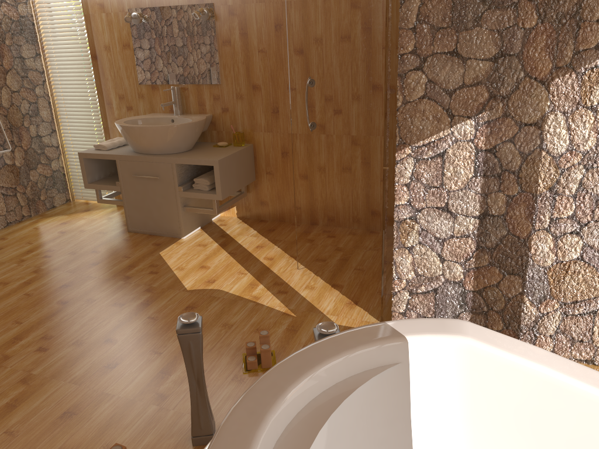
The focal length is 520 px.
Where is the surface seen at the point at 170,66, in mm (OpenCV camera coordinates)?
(-925, -1130, 3720)

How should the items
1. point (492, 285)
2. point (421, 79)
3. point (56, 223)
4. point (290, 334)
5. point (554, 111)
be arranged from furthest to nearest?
point (56, 223) → point (290, 334) → point (492, 285) → point (421, 79) → point (554, 111)

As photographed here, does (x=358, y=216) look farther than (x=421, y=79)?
Yes

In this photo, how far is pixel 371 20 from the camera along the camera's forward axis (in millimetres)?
2741

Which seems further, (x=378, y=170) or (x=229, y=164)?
(x=229, y=164)

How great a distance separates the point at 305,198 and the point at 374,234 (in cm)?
57

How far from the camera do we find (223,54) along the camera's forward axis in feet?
11.6

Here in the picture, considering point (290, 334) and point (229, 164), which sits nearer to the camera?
point (290, 334)

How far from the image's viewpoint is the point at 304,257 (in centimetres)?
298

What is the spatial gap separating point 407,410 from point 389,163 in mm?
1154

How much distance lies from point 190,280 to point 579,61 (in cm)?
217

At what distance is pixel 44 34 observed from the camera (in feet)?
13.3

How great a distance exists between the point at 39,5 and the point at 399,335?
161 inches

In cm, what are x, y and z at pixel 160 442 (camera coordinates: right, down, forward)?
(-48, 75, 179)

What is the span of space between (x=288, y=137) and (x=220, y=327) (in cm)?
158

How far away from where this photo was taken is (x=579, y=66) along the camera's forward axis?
174 centimetres

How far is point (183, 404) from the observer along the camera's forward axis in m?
1.97

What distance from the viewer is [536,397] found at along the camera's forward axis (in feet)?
3.53

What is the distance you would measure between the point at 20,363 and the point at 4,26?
8.79 feet

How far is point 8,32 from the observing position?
12.4 ft

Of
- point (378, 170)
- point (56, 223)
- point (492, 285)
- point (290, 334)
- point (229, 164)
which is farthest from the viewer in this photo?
point (56, 223)

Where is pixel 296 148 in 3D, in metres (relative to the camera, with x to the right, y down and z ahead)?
(-0.02, -0.40, 2.75)

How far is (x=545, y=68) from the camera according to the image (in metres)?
1.77
